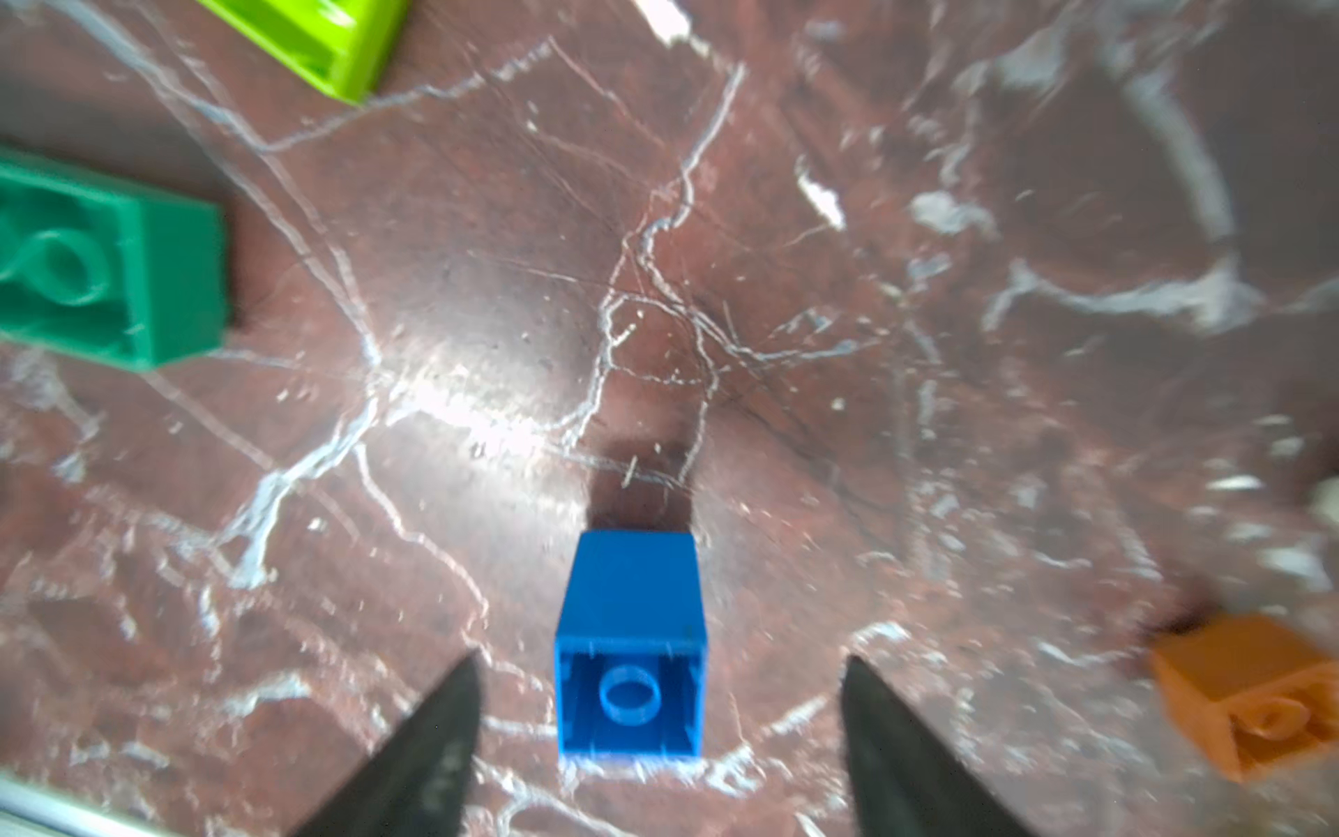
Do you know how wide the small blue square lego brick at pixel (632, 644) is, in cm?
3.2
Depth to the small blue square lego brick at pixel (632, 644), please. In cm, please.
9.7
